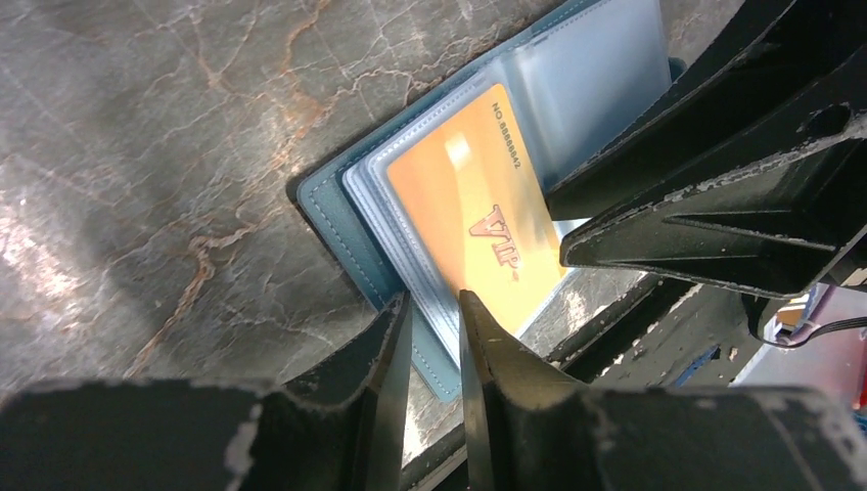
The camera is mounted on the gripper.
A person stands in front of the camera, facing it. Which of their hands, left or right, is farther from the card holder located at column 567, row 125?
right

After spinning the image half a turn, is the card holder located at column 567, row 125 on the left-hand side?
yes

